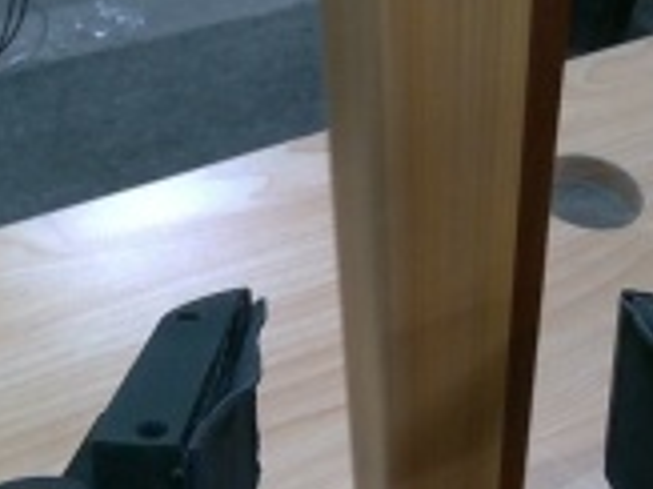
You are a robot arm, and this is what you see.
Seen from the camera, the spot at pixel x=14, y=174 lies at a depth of 1.365 m.
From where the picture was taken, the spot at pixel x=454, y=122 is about 0.101 m away.
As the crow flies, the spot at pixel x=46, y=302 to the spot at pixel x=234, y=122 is 1.183 m.
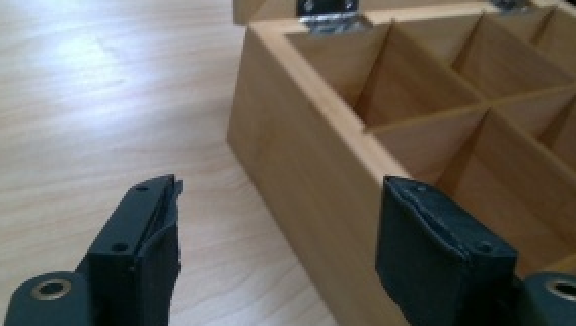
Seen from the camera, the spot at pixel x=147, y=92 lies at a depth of 0.269 m.
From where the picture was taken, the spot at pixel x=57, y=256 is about 0.180 m away.
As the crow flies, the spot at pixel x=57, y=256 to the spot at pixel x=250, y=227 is 0.089 m.
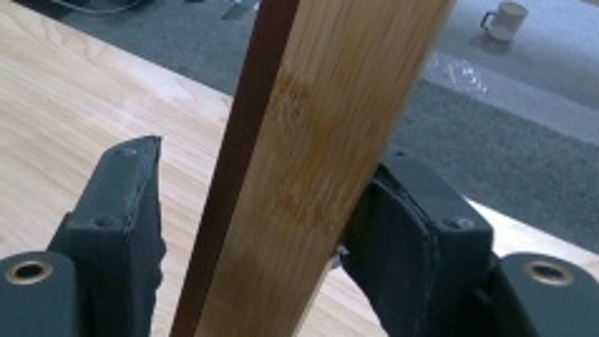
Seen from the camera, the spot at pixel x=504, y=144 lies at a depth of 1.509 m.
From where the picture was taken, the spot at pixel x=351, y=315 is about 0.309 m away.
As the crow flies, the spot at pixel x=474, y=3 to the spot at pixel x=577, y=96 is 0.497 m.
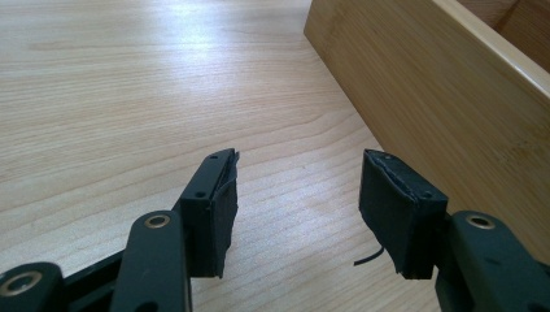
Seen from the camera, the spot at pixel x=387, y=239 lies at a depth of 0.083 m.
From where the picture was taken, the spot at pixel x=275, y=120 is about 0.164 m away.
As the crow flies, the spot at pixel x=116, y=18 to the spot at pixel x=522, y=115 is 0.232 m.
